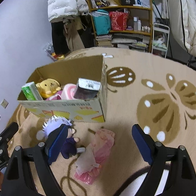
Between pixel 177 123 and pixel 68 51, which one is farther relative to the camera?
pixel 68 51

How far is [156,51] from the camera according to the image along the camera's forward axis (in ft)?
2.875

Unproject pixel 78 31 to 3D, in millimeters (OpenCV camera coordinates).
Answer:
(-242, -841, 932)

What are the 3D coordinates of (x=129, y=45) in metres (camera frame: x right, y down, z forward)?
(0.378, -0.651, 0.967)

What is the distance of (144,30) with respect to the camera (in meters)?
0.781

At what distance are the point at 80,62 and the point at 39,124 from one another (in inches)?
9.56

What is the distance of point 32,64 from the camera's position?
0.918 metres

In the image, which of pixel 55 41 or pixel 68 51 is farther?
pixel 68 51

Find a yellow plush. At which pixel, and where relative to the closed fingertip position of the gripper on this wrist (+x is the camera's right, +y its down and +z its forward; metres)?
[48, 87], offset (-0.162, -0.073, 0.138)

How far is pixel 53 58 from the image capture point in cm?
107.8

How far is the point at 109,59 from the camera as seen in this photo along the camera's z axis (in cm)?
41.1

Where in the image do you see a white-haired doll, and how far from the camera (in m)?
[54,123], 0.205 m

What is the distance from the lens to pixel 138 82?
0.982 feet

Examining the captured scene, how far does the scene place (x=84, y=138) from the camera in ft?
0.729

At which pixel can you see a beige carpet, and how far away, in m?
[168,105], 0.225 m

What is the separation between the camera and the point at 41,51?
0.961 metres

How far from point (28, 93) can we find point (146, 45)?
47.83 inches

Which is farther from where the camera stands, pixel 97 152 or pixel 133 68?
pixel 133 68

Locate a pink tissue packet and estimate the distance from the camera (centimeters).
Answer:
[98, 152], 17.0 centimeters

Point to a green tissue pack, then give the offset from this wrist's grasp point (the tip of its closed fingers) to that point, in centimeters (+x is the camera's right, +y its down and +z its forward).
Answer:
[30,92], offset (-18.0, -5.6, 6.7)

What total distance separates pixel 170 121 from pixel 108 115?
185 mm

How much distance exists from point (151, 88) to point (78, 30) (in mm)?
1125

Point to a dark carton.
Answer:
[87,88]
